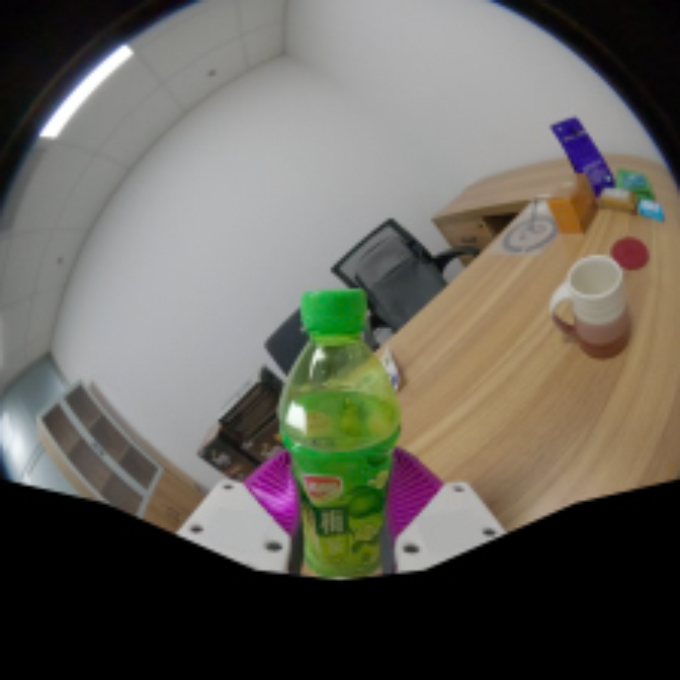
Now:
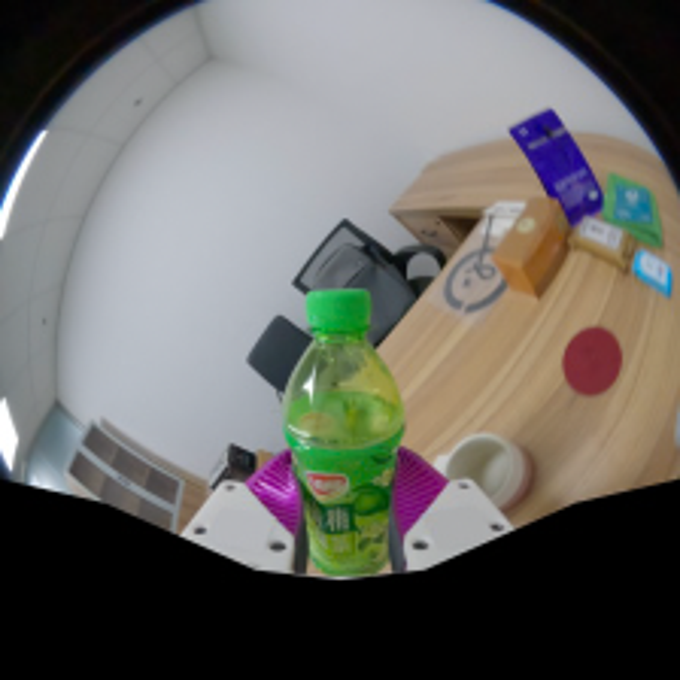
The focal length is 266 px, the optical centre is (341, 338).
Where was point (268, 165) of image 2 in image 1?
[323, 162]
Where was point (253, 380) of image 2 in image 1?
hidden
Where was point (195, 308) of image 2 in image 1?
[222, 283]
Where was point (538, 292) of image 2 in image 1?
[583, 229]
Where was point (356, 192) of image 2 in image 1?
[400, 203]
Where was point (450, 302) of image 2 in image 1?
[510, 249]
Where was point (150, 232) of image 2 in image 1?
[194, 199]
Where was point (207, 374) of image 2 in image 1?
[217, 356]
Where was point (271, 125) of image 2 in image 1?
[331, 127]
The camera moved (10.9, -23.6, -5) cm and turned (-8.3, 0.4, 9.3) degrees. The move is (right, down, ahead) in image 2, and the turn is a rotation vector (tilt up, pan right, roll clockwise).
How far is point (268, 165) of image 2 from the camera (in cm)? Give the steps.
Match in image 1: (323, 162)
Lens distortion: too large to triangulate
Depth by eye ≈ 122.0 cm
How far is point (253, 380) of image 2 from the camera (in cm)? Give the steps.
Match in image 1: hidden, so can't triangulate
Depth by eye ≈ 175.2 cm
